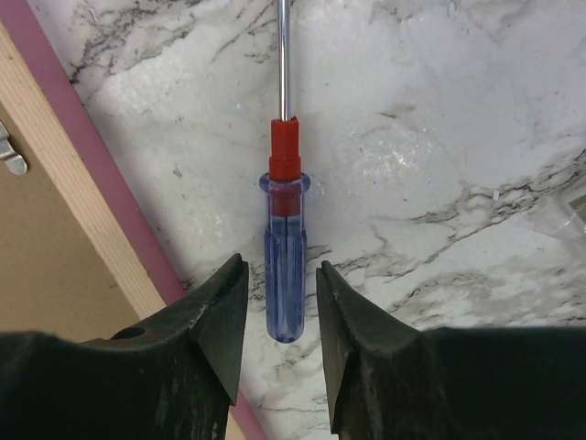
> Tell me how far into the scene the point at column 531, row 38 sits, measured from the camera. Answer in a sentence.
The distance between the lens and the point at column 531, row 38 is 0.136 metres.
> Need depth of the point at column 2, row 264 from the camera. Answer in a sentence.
The picture puts the point at column 2, row 264 at a depth of 0.159 metres.
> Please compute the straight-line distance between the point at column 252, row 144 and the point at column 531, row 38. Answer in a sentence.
The point at column 252, row 144 and the point at column 531, row 38 sit about 0.116 metres from each other.
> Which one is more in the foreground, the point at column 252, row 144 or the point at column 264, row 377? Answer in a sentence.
Comparing the point at column 252, row 144 and the point at column 264, row 377, the smaller distance from the camera belongs to the point at column 252, row 144.
